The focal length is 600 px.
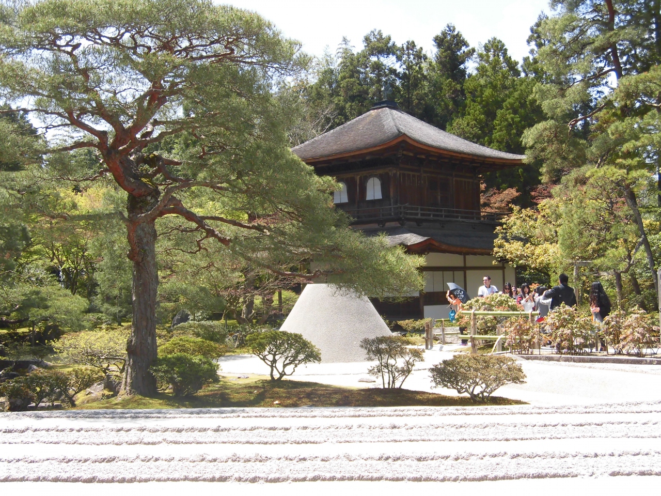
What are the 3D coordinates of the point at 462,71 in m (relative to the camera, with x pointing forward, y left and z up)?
(38.91, -8.61, 11.55)

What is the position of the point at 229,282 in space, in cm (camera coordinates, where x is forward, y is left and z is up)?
(1155, 196, -67)

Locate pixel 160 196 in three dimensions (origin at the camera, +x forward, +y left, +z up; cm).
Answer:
(841, 240, 73)

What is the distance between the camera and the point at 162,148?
24141 millimetres

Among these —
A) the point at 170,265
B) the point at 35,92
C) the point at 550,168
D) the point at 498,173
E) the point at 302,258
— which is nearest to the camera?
the point at 35,92

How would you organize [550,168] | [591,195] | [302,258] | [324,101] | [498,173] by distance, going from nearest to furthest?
1. [302,258]
2. [591,195]
3. [550,168]
4. [498,173]
5. [324,101]

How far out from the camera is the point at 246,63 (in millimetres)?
7926

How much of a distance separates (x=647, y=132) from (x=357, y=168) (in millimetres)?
10289

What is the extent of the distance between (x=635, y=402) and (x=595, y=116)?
57.6 feet

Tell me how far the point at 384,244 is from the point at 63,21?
15.6ft

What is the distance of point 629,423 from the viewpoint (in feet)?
17.6

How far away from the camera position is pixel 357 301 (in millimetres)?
12125

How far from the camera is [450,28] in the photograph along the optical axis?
39.6 m

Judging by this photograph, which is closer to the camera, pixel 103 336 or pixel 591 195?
pixel 103 336

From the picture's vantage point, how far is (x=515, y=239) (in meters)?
21.2

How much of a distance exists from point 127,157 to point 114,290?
6774 mm

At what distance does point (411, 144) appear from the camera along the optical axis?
1955 centimetres

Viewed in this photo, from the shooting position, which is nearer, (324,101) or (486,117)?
(486,117)

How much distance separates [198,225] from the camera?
9.02 meters

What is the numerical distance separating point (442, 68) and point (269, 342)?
111ft

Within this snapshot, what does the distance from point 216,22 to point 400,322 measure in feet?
34.1

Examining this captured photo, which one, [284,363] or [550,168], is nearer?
[284,363]

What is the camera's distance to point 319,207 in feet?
26.2
